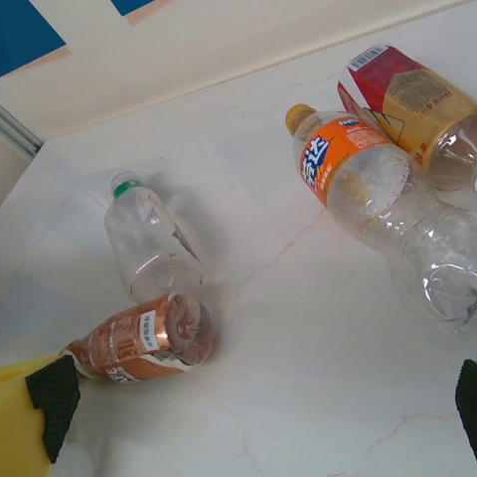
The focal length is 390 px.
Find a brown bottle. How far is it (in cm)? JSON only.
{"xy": [139, 343], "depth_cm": 27.6}
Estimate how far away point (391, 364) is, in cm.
25.0
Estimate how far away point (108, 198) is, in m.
0.537
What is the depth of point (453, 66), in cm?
38.2
